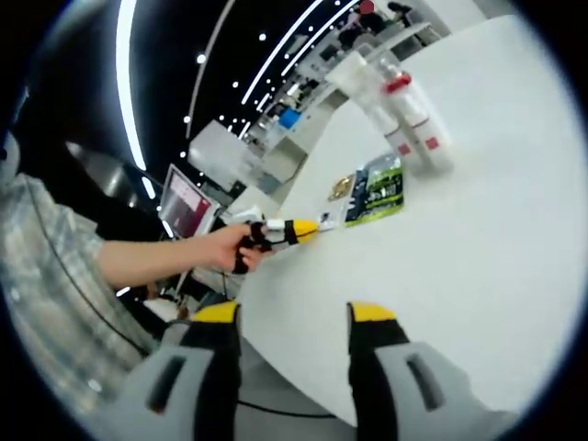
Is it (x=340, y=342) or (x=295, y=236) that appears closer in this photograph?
(x=340, y=342)

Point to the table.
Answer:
[496,257]

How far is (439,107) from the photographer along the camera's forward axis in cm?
24.9

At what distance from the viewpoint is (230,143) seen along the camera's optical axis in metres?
4.481

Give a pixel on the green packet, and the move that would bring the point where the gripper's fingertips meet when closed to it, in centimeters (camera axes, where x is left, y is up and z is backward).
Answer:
[377,188], offset (-12.6, 10.5, -16.8)

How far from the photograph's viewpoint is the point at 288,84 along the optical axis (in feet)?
15.102

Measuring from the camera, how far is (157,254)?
0.272 m

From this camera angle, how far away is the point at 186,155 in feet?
15.236

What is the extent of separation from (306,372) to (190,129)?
17.000 ft

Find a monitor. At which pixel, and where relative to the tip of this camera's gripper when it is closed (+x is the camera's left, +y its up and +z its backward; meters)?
[186, 204], offset (0.429, 0.112, -0.539)

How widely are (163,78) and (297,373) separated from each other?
11.550ft

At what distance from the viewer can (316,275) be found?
30.2cm

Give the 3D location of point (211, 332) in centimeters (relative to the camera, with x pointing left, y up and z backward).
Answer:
(3.8, -5.3, -7.2)

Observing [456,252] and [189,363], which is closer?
[189,363]

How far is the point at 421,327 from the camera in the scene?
12.5cm

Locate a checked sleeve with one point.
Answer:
[46, 276]

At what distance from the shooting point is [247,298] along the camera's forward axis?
46.2 centimetres

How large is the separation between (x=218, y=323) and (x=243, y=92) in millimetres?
6076

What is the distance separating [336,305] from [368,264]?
6.8cm

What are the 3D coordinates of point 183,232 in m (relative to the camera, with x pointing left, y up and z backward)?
(0.507, -0.064, -0.775)

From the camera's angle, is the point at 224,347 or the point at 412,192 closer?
the point at 224,347
